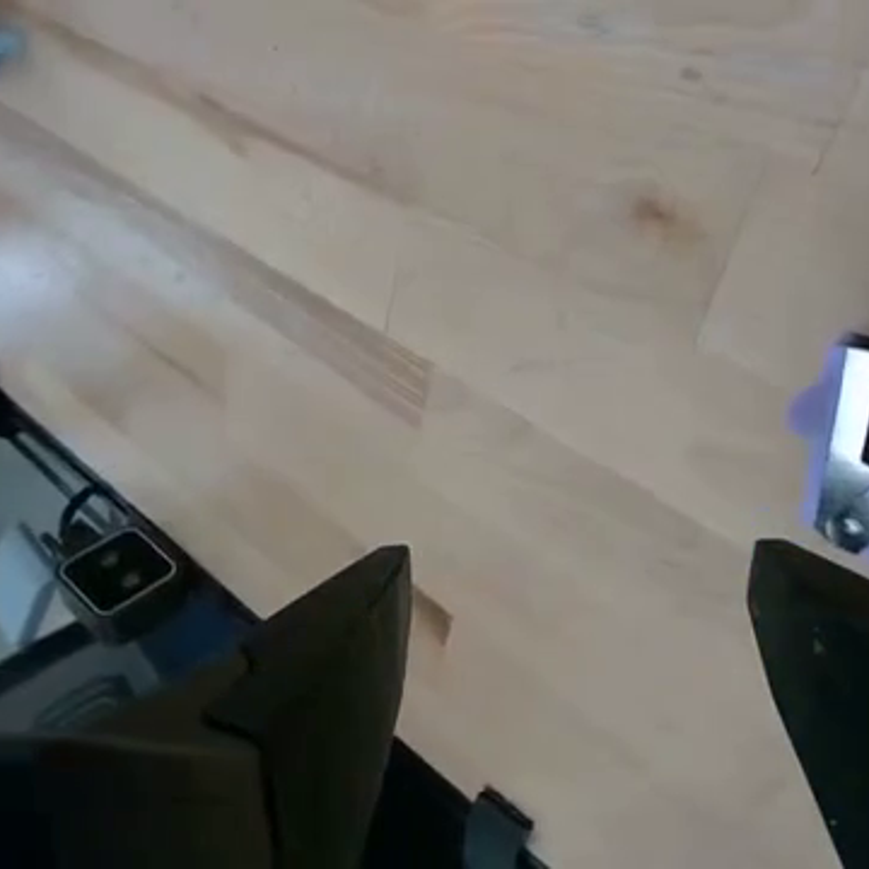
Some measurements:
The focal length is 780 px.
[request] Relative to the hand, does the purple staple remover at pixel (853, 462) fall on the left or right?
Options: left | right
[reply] right
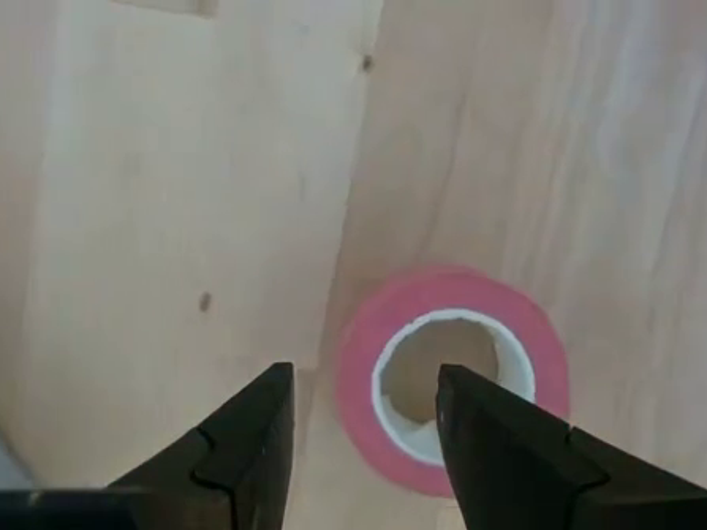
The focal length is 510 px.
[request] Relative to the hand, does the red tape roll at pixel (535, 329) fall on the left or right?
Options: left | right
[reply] right
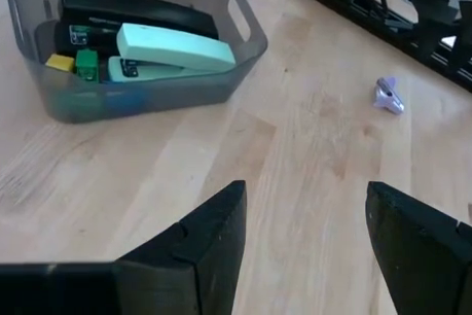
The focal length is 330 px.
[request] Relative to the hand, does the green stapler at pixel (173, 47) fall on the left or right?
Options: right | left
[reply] left
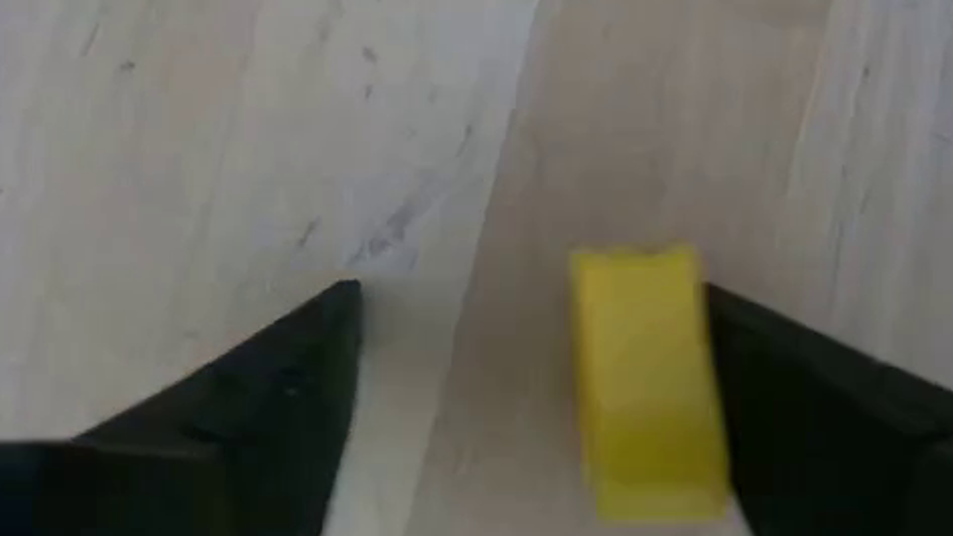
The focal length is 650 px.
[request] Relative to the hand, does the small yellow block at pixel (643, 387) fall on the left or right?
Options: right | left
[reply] right
